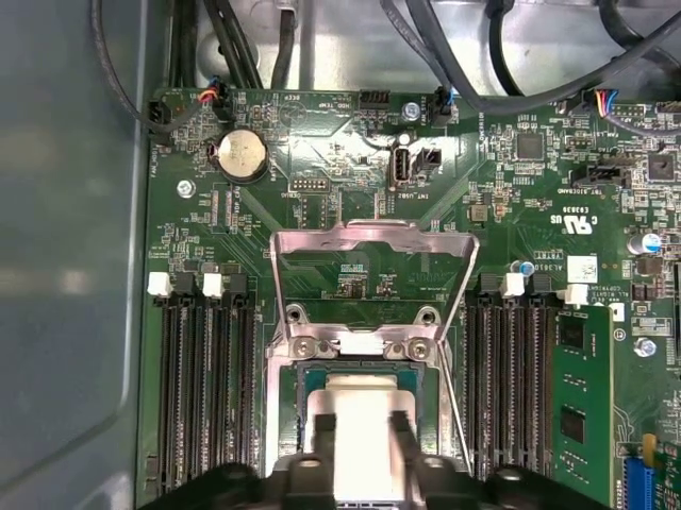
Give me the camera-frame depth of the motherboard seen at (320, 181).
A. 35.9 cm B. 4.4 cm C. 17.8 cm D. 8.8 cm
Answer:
C.
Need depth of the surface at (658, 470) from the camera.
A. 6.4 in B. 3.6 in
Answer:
A.
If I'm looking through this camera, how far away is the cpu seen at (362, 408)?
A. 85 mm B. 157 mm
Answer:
B.
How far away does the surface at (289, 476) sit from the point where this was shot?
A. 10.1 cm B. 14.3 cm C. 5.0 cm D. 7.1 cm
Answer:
A.
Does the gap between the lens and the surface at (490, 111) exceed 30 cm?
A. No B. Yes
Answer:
A.
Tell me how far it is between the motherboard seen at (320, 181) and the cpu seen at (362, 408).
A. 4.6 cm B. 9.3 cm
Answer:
B.
